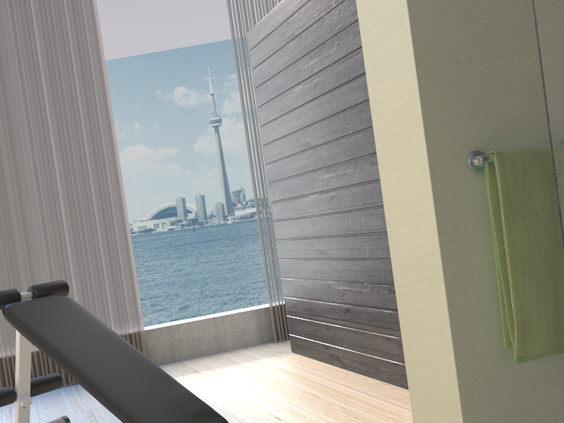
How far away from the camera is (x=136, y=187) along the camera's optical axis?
3530cm

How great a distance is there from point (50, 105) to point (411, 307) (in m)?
3.76

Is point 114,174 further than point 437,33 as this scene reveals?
Yes

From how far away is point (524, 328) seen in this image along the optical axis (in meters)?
1.40

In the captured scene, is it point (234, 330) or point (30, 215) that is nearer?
point (30, 215)

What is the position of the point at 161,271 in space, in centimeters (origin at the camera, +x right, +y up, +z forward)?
(-592, -299, 3516)

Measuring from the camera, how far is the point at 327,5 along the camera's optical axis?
3.63 m

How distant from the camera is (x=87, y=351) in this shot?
9.61ft

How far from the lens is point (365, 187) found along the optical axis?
349 centimetres

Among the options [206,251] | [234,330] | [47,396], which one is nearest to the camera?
[47,396]

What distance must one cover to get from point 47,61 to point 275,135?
1.59m

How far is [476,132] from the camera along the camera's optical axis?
1458 millimetres

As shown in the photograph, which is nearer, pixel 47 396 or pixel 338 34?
pixel 338 34

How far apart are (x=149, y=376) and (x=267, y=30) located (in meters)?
2.38

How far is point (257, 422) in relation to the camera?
125 inches

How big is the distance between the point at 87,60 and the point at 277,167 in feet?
4.88

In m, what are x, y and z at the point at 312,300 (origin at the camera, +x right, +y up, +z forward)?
(0.19, -0.54, 4.30)

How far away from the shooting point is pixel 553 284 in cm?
142

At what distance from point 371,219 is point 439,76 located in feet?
6.79

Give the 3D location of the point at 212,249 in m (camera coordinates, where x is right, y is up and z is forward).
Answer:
(-3.40, -1.86, 34.75)

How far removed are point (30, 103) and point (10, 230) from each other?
829 mm

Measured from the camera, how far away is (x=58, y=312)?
3.15 m

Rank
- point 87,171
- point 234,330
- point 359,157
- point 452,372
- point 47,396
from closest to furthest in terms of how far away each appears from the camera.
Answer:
point 452,372 < point 359,157 < point 47,396 < point 87,171 < point 234,330
